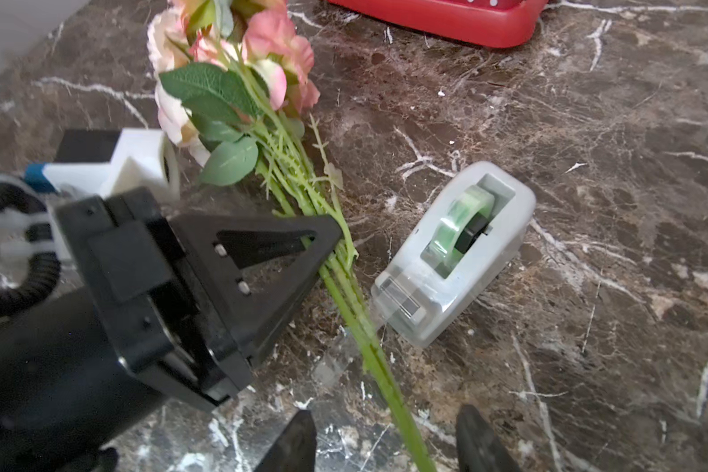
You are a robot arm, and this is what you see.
[INFO] the bouquet left/right from fingers (inches; count right as positive): -3.9
[INFO] the grey-white oblong tape dispenser in-plane end effector correction (inches; use signs: + is right and up): (+1.9, +0.5)
[INFO] TCP approach distance the grey-white oblong tape dispenser (inches): 4.1
[INFO] the bouquet axial distance ahead of gripper (inches): 6.2
